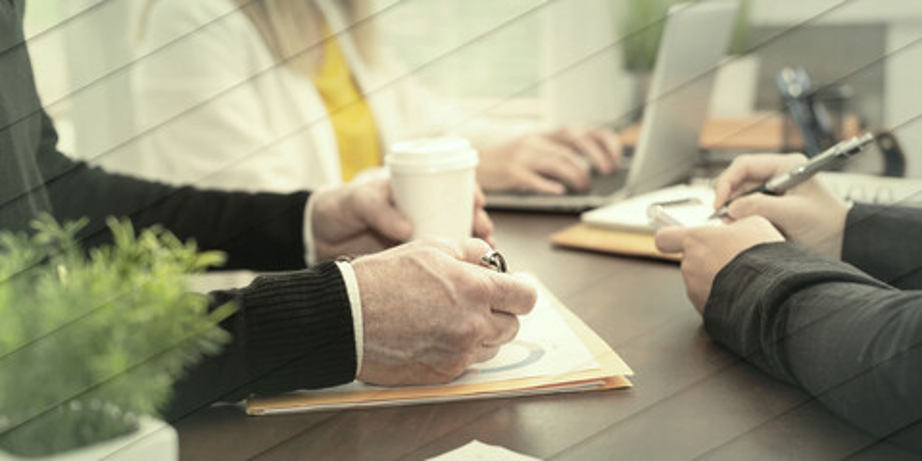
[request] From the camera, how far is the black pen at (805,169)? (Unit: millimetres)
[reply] Maybe 1132 millimetres.
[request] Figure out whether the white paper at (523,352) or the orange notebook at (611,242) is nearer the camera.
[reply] The white paper is nearer.
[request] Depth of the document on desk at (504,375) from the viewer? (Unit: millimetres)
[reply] That's 959 millimetres.
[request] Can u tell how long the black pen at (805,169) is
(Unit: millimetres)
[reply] I'd guess 150 millimetres.
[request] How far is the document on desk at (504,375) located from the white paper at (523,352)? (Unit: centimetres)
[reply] Around 3.9 centimetres.
